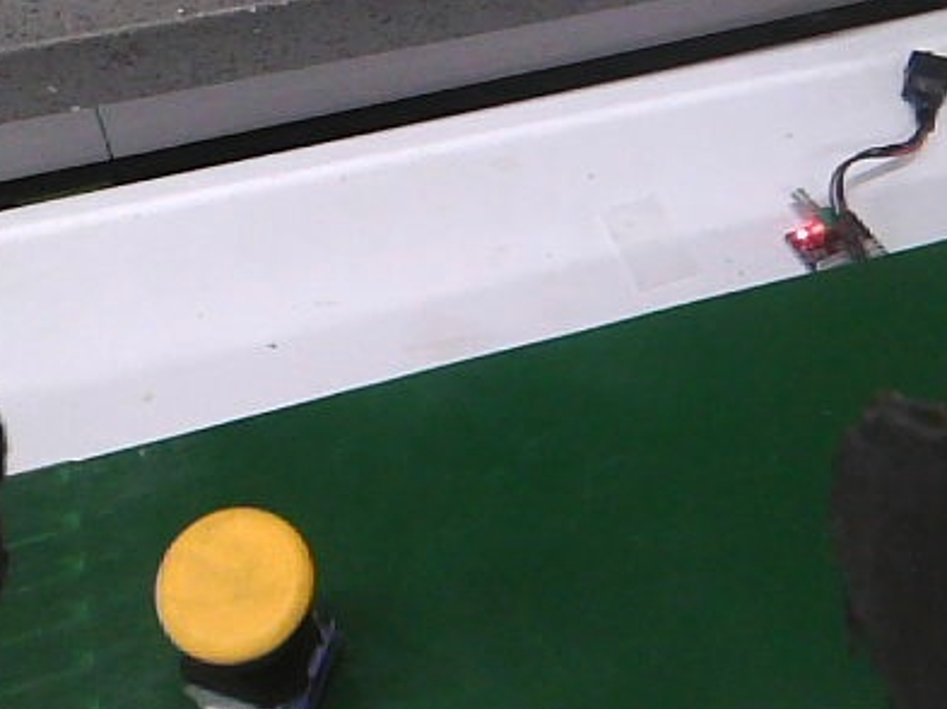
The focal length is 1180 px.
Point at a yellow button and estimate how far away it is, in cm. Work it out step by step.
Position in the image: (237, 575)
Edge pixels: (182, 533), (286, 637)
Size in the image = √((286 - 182)² + (637 - 533)²) = 147 px
True size ≈ 3.5 cm
Depth = focal length × true size / size in the image = 1180 × 3.5 / 147 = 28.1 cm
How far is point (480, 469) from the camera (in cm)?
38.4
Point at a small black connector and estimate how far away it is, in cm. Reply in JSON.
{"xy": [926, 75], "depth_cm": 57.2}
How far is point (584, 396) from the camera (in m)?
0.40
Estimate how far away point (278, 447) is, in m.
0.39
